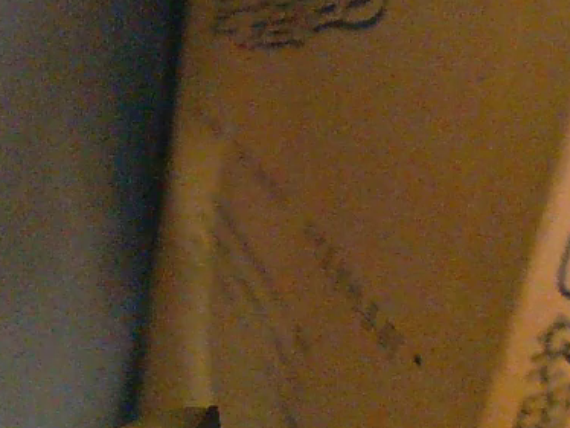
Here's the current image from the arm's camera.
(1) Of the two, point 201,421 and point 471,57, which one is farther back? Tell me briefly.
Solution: It's point 201,421.
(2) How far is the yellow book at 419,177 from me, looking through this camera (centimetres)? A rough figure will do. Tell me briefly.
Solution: Roughly 5 cm.
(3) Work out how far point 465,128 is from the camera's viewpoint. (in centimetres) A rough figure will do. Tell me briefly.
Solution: Maybe 5 cm.
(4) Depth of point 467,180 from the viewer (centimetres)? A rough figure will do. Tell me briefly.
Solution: Its depth is about 5 cm.
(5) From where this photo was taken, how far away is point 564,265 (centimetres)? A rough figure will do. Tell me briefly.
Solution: It's 4 cm away.
